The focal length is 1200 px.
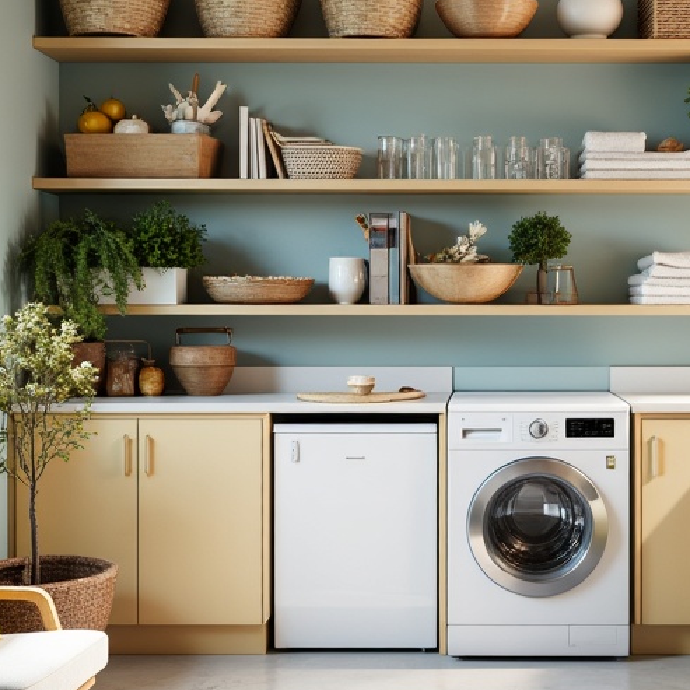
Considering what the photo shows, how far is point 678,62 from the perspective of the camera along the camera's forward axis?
441cm

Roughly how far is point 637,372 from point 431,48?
146 cm

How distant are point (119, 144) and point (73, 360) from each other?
0.79 m

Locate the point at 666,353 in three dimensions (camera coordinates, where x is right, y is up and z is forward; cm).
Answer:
(125, -3, 456)

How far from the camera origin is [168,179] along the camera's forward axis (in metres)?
4.38

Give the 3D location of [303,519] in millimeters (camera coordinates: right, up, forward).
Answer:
(-137, -591, 4122)

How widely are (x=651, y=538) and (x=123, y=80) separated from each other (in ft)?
8.62

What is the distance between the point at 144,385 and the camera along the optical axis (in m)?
4.42

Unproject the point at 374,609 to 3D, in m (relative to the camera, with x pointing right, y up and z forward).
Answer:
(0.11, -0.90, 4.14)

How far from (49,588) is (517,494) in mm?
1515

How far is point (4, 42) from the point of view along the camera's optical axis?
4.09 m

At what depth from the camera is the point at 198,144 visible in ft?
14.3

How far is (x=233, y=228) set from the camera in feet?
15.4

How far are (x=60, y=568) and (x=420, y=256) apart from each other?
1.70 metres

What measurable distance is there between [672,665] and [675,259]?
1.41m

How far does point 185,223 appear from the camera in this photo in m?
4.48

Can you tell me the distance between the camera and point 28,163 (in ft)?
14.3

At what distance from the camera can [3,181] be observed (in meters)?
4.13
